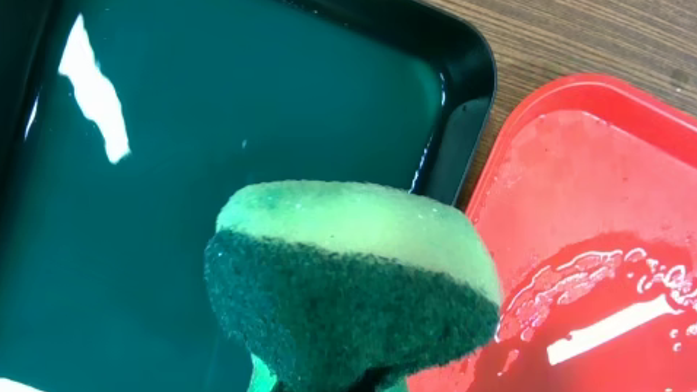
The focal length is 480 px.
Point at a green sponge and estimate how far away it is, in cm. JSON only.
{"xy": [352, 276], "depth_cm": 7.2}
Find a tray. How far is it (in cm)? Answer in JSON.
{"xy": [168, 83], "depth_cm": 20.6}
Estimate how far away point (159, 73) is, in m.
0.205
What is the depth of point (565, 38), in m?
0.231
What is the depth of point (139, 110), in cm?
20.6
